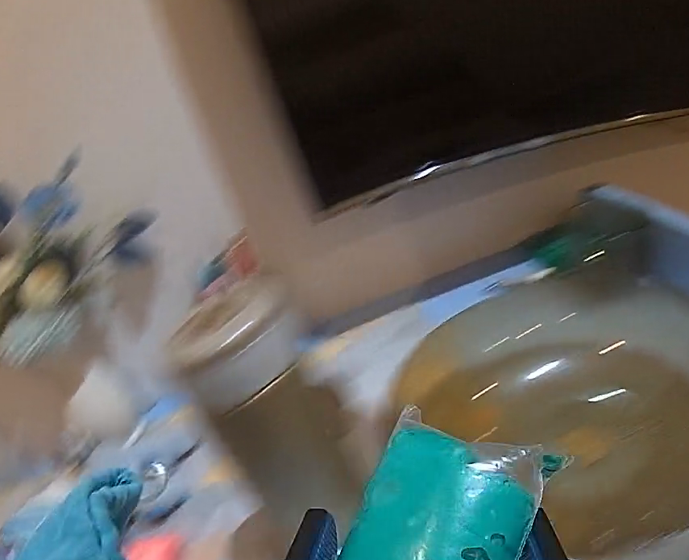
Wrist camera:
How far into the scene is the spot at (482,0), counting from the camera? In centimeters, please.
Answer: The camera is 44.8 cm from the spot at (482,0).
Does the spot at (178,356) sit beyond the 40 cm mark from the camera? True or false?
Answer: false
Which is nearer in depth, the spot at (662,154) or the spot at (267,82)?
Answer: The spot at (267,82), I think.
